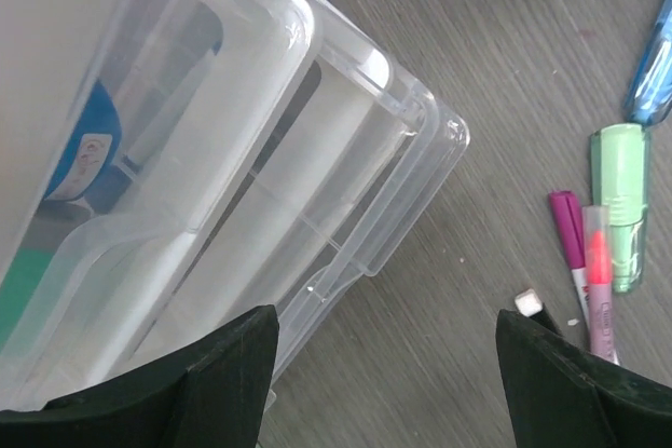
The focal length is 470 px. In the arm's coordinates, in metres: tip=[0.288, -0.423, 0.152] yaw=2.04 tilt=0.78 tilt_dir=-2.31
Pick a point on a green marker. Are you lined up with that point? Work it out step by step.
Green marker: pixel (621, 206)
Where the gripper would land, going straight down: (461, 260)
Offset right in the image ≈ 0.082 m
Offset up in the image ≈ 0.032 m
Image right, in the arm's axes = (cos(yaw), sin(yaw)) = (cos(2.04), sin(2.04)) = (-0.452, 0.892)
Image up, in the arm's axes = (-sin(yaw), cos(yaw)) = (-0.892, -0.452)
Move = offset right × image right + offset up × image up = 0.082 × (-0.452, 0.892) + 0.032 × (-0.892, -0.452) = (-0.066, 0.059) m
New position = tip + move = (0.288, -0.423) + (-0.066, 0.059) = (0.222, -0.364) m
Length of the move = √((-0.066)² + 0.059²) = 0.089 m
Lined up (within 0.02 m)? 0.089 ≥ 0.02, so no
